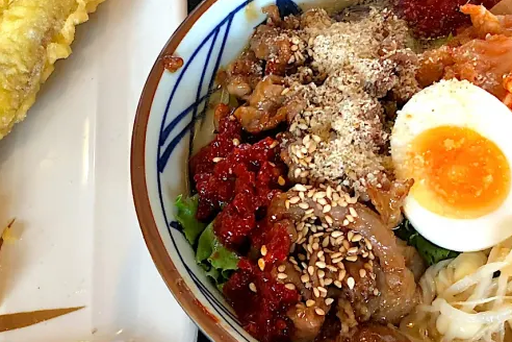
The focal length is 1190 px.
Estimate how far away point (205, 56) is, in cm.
38.8
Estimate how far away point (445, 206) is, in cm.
37.3
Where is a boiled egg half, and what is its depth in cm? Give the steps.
Location: (463, 167)
Edges: (436, 83), (490, 246)
Size in the image = √((490 - 436)² + (246 - 83)²) = 172 px
Physical size ≈ 5.4 cm
Depth = focal length · physical size / size in the image = 1190 · 5.4 / 172 = 37.4 cm
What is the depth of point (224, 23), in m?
0.39
